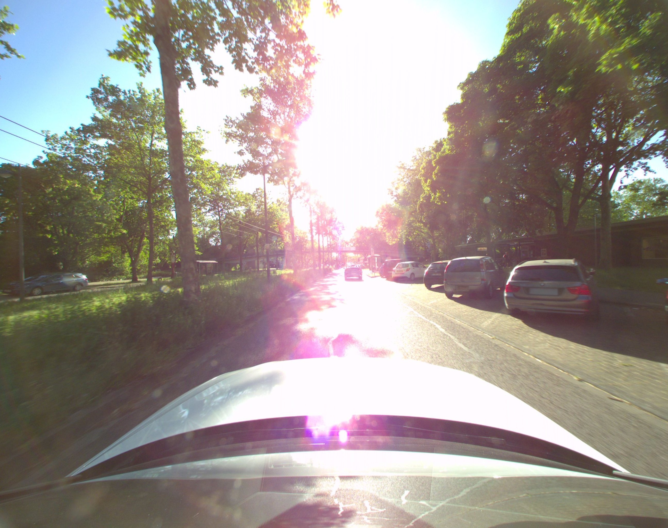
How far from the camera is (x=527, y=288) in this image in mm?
5956

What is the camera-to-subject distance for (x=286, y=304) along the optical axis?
978 cm

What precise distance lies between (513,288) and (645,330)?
2187mm

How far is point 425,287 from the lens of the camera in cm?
1415

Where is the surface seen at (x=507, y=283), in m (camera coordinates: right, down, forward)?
(4.28, 0.54, 6.33)

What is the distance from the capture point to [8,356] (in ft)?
8.19

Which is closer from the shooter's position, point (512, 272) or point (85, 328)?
point (85, 328)

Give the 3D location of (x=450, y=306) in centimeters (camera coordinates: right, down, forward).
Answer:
(384, 148, 854)

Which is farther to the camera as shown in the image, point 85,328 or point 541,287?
point 541,287

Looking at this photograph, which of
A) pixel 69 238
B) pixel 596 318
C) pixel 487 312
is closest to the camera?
pixel 596 318

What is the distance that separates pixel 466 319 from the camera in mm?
6633

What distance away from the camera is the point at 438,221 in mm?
20459

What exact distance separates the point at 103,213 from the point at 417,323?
1425 inches

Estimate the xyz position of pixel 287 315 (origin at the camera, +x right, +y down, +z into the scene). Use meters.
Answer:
(-1.54, 1.59, 7.56)

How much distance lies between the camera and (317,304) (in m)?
9.71

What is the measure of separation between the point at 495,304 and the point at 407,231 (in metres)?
35.7

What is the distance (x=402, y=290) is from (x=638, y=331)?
9295 mm

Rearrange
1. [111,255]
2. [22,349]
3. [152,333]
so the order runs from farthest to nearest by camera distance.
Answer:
[111,255] > [152,333] > [22,349]

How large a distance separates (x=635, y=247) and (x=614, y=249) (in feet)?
4.93

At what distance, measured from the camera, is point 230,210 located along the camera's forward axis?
89.7ft

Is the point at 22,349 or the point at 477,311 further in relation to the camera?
the point at 477,311

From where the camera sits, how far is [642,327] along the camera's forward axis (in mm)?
4957

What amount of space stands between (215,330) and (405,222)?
117 feet
